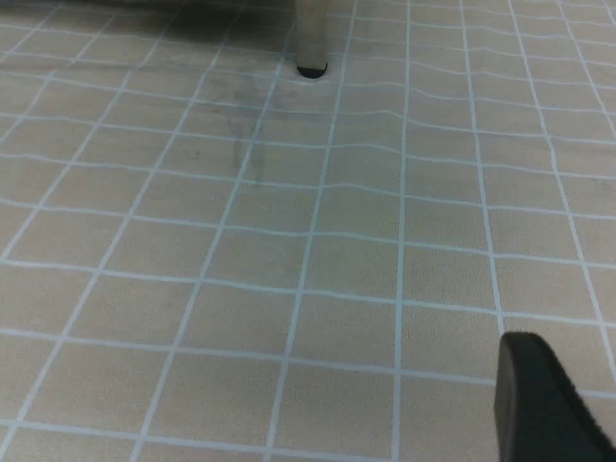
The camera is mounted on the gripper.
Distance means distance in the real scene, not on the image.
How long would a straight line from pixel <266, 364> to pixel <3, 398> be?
Roughly 10.2 cm.
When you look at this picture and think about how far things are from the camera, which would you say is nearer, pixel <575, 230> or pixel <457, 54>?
Pixel <575, 230>.
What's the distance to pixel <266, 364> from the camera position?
Roughly 25.0 cm.
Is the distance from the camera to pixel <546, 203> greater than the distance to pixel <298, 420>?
Yes.
